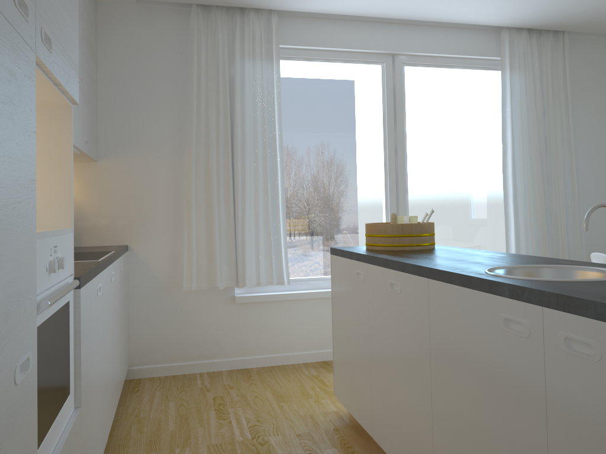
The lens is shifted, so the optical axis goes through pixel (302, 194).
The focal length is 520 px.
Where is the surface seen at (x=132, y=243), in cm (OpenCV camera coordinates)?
(-123, 35, 376)

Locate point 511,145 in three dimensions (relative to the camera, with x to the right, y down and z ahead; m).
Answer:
(1.78, -0.41, 4.46)

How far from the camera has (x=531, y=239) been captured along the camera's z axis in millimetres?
4429

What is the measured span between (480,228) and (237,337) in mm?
2264

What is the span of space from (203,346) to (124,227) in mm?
1041

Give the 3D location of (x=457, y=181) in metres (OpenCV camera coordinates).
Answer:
(1.33, -0.11, 4.51)

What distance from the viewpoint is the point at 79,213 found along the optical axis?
3.68m

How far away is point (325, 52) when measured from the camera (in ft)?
13.9

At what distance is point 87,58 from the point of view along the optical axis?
10.9ft

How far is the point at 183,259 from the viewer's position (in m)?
3.84

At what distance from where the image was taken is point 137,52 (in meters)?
3.82

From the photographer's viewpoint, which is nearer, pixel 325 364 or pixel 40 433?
pixel 40 433

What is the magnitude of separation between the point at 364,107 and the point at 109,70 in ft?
6.53

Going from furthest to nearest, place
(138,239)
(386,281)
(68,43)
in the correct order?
(138,239) > (386,281) > (68,43)

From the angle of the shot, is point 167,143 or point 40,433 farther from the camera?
point 167,143

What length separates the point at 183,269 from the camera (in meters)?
3.84

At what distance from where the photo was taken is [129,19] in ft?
12.5

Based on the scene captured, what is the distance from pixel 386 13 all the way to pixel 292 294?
2.30 metres

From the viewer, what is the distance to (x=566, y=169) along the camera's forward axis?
4.60 m

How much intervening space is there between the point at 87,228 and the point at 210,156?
3.28 feet

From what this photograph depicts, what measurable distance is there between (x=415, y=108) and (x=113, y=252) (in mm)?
2717

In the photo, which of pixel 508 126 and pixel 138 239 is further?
pixel 508 126

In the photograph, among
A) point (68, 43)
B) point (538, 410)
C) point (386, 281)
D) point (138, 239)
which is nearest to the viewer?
point (538, 410)
